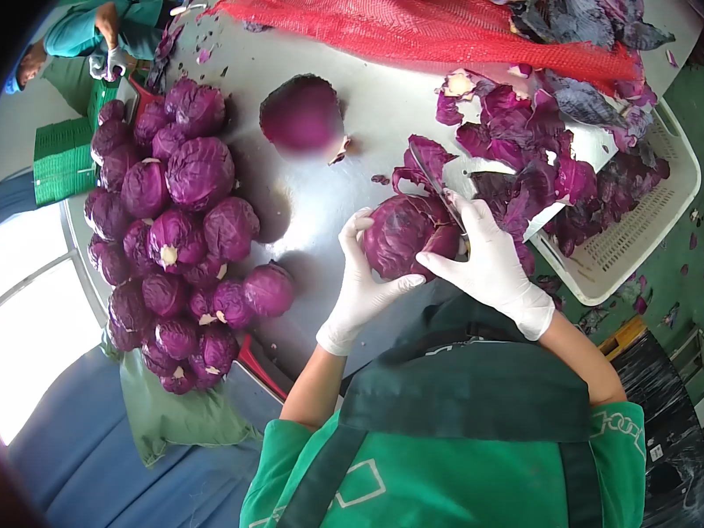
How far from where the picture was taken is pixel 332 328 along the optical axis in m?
0.327

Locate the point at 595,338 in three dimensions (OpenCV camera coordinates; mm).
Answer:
(1130, 353, 846)

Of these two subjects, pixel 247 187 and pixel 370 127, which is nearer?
pixel 370 127

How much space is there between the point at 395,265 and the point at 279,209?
27.8 centimetres

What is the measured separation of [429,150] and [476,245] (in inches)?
6.44

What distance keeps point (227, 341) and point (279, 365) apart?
0.449ft

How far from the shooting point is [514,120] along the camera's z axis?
10.24 inches

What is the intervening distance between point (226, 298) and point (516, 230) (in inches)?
21.17

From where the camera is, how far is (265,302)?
17.71 inches

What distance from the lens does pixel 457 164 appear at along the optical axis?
0.336m

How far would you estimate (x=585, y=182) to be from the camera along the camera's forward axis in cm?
25.4

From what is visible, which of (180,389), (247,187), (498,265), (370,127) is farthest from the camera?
(180,389)

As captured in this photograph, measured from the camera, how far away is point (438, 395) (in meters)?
0.200

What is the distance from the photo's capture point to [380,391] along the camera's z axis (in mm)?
224

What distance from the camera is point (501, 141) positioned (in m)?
0.286

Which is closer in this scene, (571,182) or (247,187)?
(571,182)

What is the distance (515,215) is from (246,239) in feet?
1.427

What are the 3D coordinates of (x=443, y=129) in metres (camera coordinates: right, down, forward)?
(0.121, -0.185, 0.323)

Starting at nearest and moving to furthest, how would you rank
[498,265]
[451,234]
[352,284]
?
[498,265], [451,234], [352,284]

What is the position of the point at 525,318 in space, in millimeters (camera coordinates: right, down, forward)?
(178, 57, 235)

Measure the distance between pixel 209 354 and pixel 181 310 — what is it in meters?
0.117

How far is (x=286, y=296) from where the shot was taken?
0.472 m

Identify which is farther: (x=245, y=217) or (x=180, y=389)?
(x=180, y=389)
